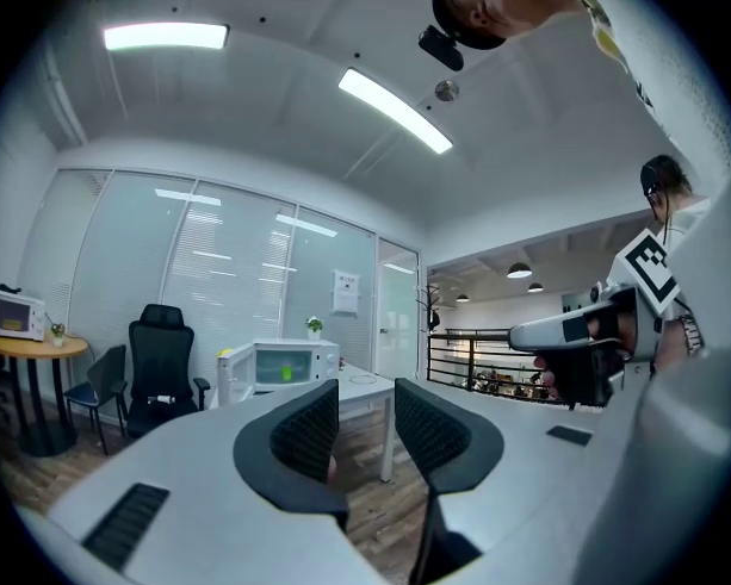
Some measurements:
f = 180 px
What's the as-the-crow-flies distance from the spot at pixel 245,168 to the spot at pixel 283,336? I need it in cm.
Straight line: 194.5cm.
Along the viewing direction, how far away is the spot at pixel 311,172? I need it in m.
The spot at pixel 311,172 sits about 2.075m away.
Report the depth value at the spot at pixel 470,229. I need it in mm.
2442mm from the camera.
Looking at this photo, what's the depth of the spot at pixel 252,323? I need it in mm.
It's about 1539mm away.
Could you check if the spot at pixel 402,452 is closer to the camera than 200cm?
yes
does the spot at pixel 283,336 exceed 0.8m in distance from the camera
yes
